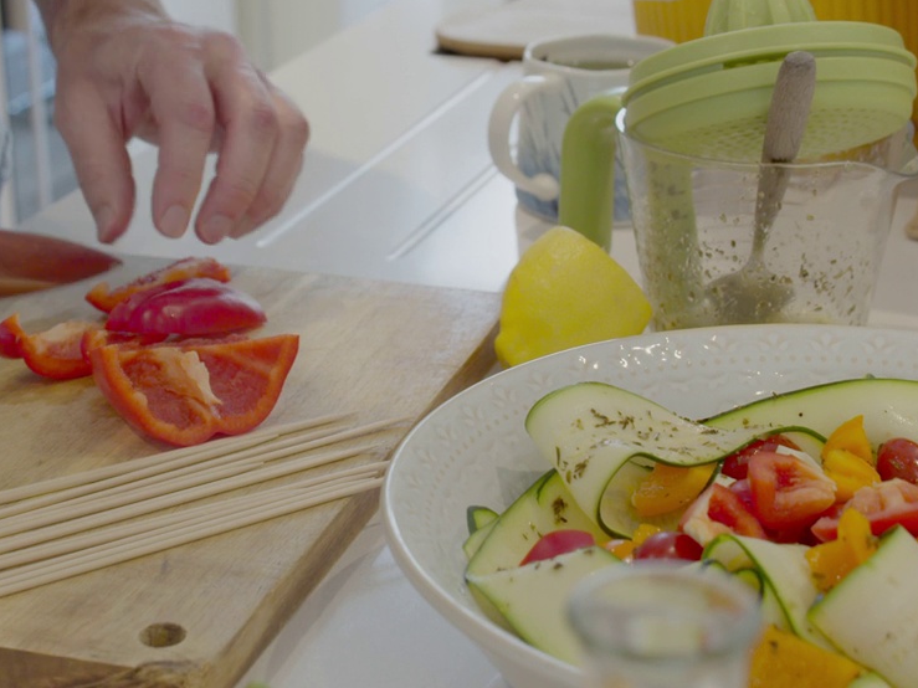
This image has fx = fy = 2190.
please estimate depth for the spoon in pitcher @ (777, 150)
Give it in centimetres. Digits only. 88.6
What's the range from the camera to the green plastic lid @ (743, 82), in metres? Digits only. 0.878
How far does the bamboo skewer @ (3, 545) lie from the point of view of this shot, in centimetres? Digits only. 79.9
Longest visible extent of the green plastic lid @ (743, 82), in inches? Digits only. 4.6
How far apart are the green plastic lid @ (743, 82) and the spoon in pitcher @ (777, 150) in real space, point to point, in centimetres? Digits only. 3.2
